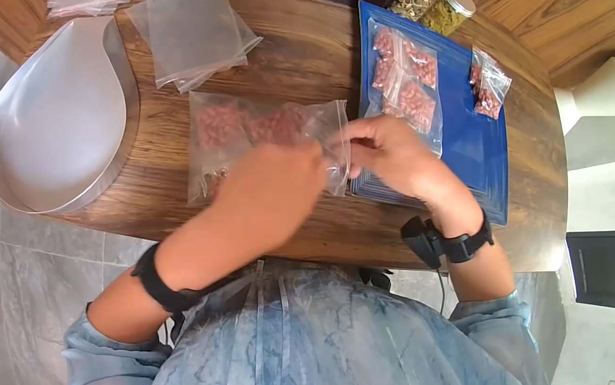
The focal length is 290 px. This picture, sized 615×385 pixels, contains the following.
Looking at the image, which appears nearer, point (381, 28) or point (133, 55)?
point (133, 55)

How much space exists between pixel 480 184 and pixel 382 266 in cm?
22.6

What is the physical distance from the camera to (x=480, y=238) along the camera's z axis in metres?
0.266

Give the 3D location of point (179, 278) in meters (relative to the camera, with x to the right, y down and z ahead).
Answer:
(-0.099, 0.068, 0.205)

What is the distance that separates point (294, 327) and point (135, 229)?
8.47 inches

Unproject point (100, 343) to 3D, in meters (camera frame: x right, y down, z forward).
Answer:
(-0.189, 0.145, 0.196)

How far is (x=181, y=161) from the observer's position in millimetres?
320

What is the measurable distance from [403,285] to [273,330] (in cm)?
115.5

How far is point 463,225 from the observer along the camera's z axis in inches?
10.30

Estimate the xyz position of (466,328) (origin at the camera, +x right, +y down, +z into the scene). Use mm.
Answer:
(196, 155, 283)

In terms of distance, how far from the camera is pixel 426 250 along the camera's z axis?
12.54 inches

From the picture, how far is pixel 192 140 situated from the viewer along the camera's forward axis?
0.313 m

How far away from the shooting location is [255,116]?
12.94 inches

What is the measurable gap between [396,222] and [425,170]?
145 mm

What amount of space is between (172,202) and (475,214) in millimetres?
333

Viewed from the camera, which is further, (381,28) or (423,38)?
(423,38)

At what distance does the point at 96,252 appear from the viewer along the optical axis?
35.14 inches

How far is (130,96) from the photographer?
306 mm

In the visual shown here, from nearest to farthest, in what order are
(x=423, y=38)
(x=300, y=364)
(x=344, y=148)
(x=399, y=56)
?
1. (x=300, y=364)
2. (x=344, y=148)
3. (x=399, y=56)
4. (x=423, y=38)

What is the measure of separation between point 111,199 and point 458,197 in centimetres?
38.2

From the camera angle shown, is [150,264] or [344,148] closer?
[150,264]

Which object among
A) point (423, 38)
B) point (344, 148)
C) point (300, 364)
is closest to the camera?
point (300, 364)

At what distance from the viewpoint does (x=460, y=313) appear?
1.042 feet
